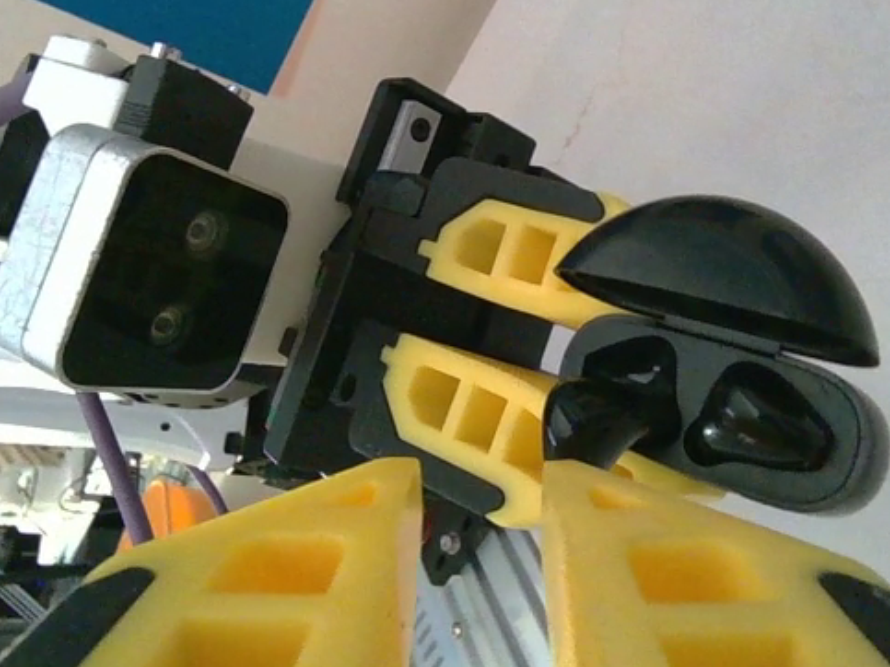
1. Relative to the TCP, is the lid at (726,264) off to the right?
Yes
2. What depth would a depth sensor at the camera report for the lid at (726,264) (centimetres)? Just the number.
9.5
